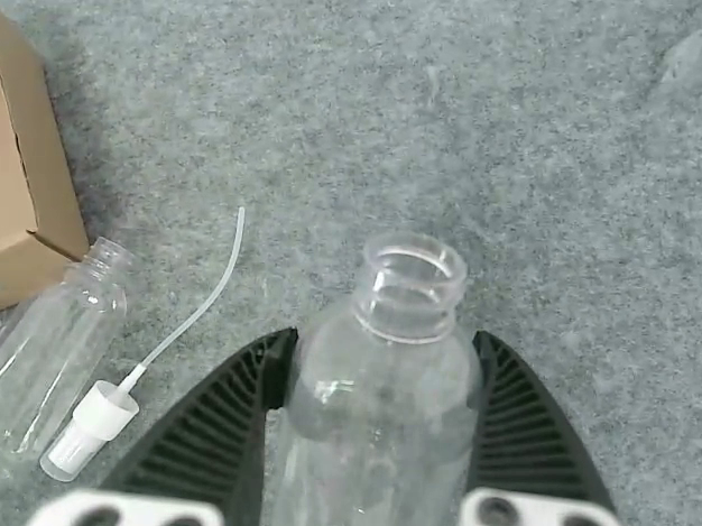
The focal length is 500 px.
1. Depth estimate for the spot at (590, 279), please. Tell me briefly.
Maybe 10.5 inches.
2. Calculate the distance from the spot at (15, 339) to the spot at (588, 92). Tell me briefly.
13.9 inches or so.
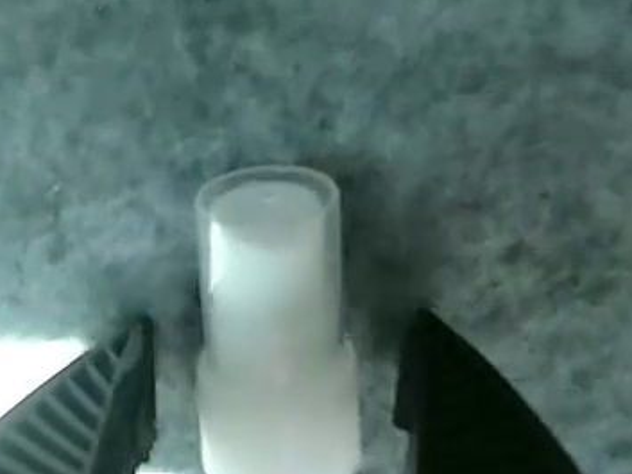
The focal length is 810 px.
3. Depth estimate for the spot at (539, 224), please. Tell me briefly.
Maybe 5.2 inches.
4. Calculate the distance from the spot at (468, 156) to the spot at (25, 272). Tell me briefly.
2.7 inches or so.
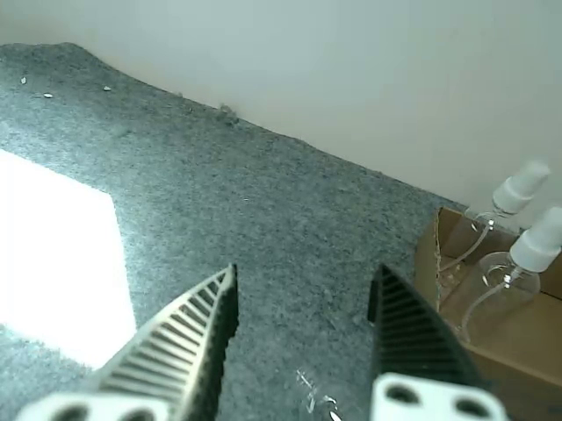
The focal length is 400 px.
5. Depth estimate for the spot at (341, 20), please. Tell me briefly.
Maybe 19.3 inches.
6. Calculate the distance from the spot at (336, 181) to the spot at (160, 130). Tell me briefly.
9.7 inches or so.
